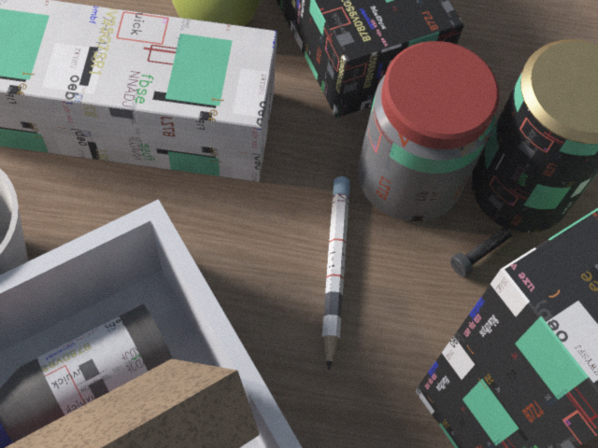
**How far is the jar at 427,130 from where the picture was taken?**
~18.4 in.

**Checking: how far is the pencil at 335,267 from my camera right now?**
~21.1 in.

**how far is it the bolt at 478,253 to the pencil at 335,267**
~3.5 in.

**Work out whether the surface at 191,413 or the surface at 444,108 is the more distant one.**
The surface at 444,108.

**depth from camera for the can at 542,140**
~18.5 in.

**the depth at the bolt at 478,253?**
~21.5 in.

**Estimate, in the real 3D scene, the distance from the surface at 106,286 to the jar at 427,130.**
~8.1 in.

